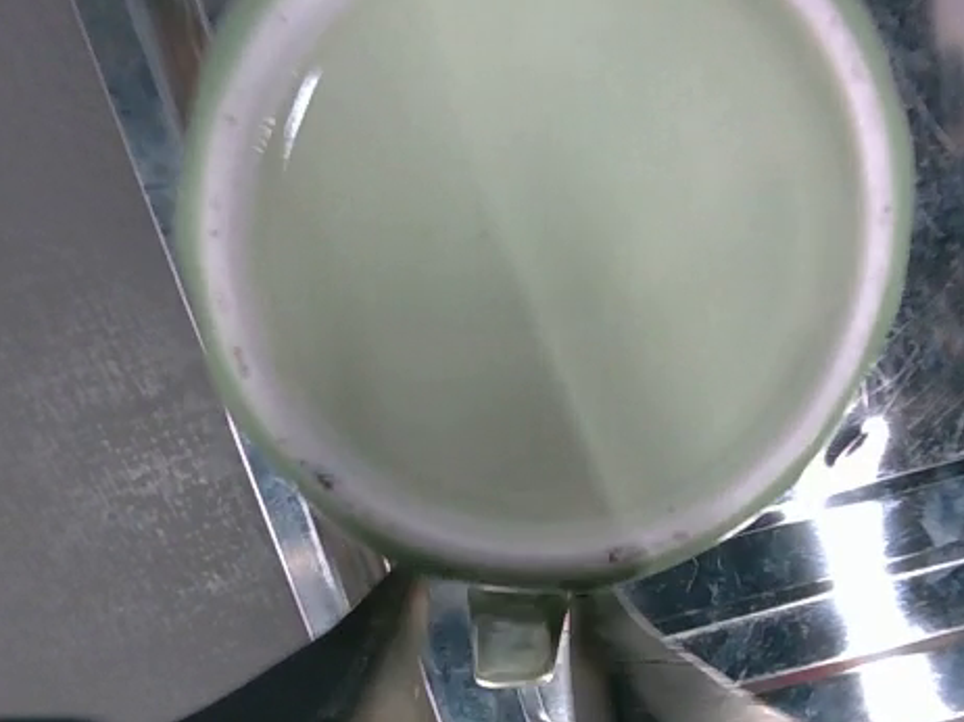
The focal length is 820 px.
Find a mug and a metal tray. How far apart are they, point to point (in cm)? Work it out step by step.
Mug: at (543, 251), depth: about 8.4 cm
Metal tray: at (946, 572), depth: about 19.5 cm
Offset in the image plane: about 11.4 cm
Depth offset = 19.5 - 8.4 = 11.1 cm
Total distance = sqrt(offset in the image plane^2 + depth offset^2) = sqrt(11.4^2 + 11.1^2) = 15.9 cm
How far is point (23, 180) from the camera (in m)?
0.162
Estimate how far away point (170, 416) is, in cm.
17.8
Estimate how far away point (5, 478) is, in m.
0.181
